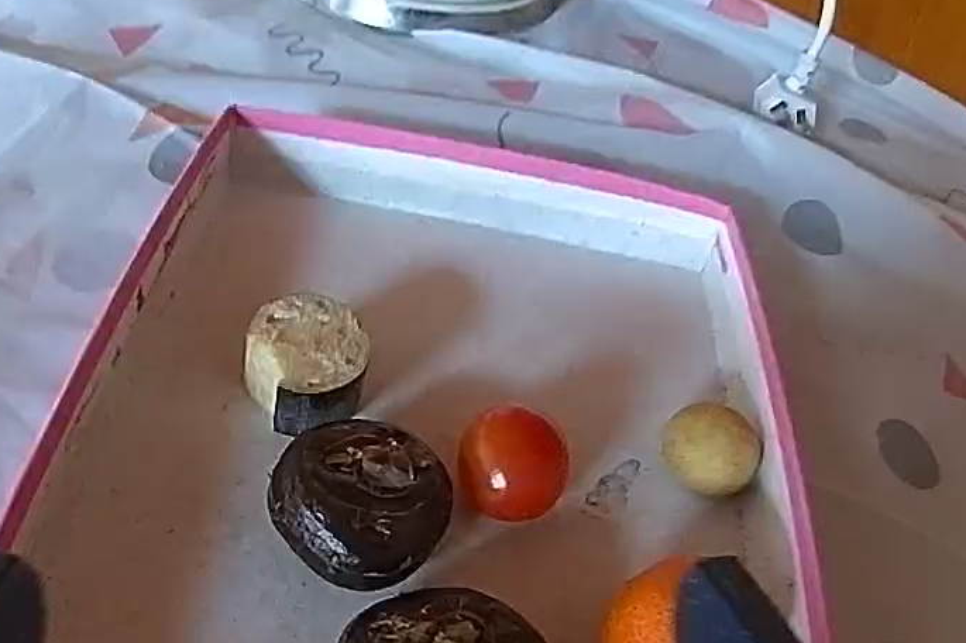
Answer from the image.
1. Suppose the red tomato at <514, 461> is pushed on its left side, camera view. Does it slide toward the pale yellow fruit at <711, 447>?
yes
2. To avoid crossing, the arm entering from the image's right edge should take which object, the pale yellow fruit at <711, 447> or the red tomato at <514, 461>?
the pale yellow fruit
3. If you convert top-origin pixel y to y-up coordinates using y' = height - y, which has the larger y', the tan-topped block at <305, 356> or the red tomato at <514, 461>?
the tan-topped block
